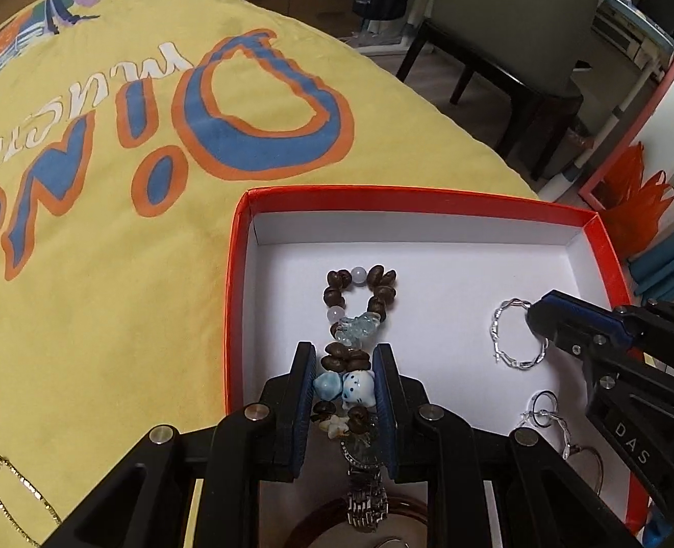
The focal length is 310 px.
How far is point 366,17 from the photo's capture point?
3.522 feet

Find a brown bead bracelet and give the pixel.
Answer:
[359, 296]

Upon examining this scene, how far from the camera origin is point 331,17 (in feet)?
3.903

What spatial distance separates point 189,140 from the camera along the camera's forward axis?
0.169 meters

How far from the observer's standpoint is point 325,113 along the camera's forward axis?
0.208m

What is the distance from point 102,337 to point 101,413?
0.036 meters

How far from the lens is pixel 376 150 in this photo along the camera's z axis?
0.650ft

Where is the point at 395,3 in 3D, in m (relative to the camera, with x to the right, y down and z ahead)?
(0.260, -1.240, 1.028)

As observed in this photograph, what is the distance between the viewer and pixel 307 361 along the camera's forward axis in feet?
0.332

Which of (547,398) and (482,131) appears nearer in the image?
(547,398)

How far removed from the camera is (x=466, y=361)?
13.8cm

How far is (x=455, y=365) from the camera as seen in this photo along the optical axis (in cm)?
13.7

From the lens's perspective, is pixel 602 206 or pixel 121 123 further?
pixel 602 206

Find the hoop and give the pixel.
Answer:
(515,335)

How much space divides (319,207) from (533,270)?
5.28 inches

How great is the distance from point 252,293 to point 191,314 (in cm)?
3.1

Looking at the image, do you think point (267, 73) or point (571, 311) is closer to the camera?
point (571, 311)

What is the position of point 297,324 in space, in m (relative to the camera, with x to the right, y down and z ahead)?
(-0.017, 0.022, 0.136)

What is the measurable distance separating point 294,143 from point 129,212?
109 millimetres
